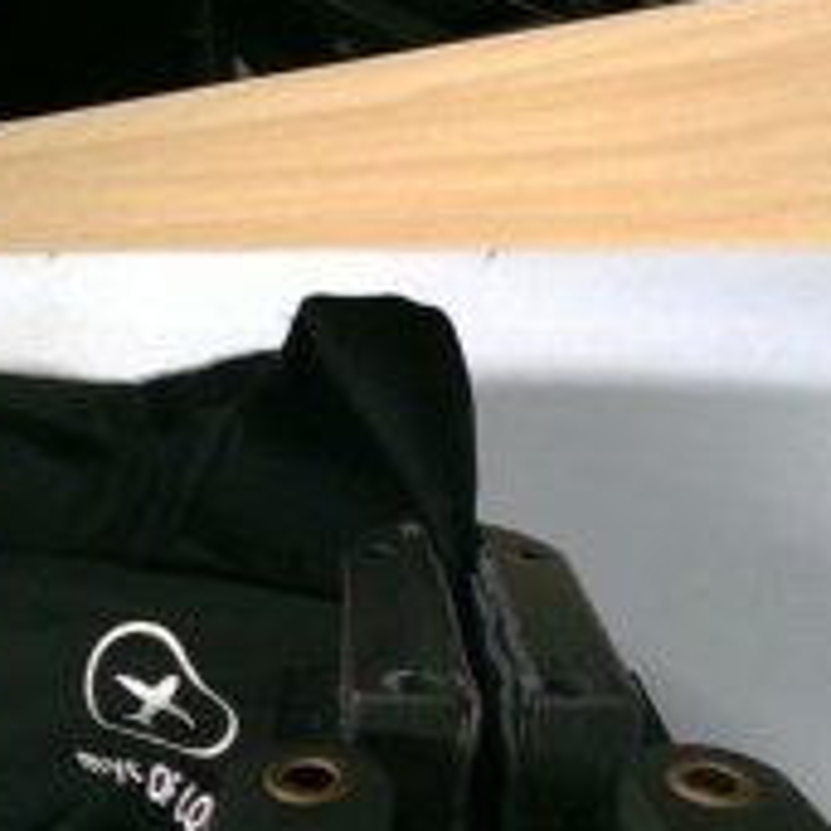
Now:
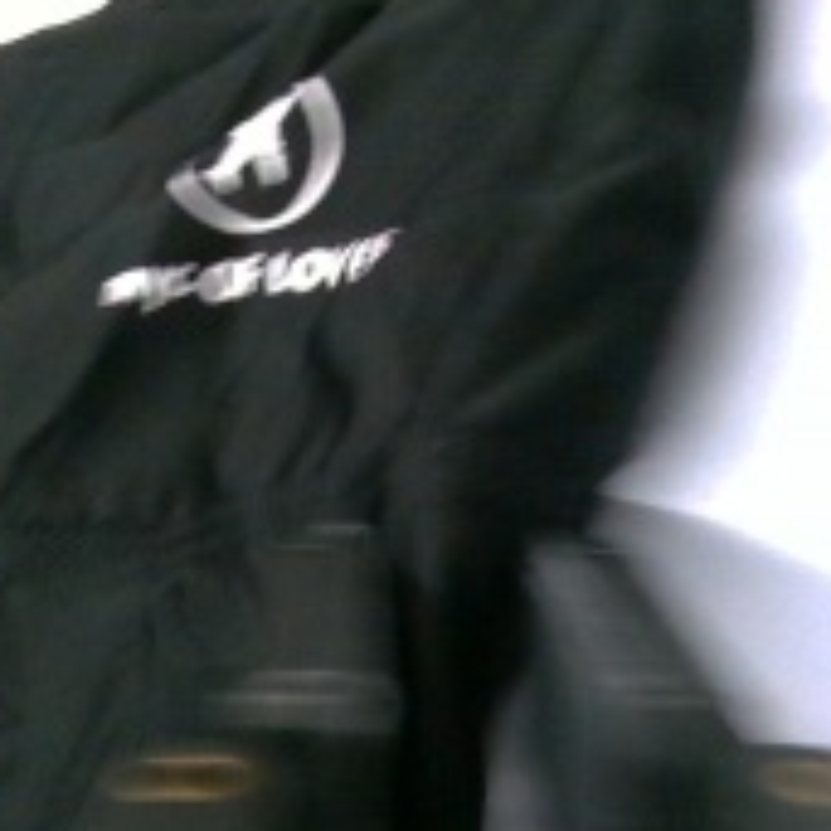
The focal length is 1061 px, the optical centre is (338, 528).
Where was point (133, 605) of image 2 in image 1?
hidden
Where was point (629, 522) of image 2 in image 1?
hidden
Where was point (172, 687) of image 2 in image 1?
out of view
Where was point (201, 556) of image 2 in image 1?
hidden
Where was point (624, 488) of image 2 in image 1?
hidden
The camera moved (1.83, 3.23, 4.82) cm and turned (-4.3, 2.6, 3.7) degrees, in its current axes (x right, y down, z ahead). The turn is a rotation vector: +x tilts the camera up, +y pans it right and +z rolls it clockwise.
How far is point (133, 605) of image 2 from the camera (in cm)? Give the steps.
In image 1: hidden, so can't triangulate
Depth by eye ~ 17.9 cm
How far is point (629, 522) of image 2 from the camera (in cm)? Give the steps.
In image 1: hidden, so can't triangulate
Depth by eye ~ 13.0 cm
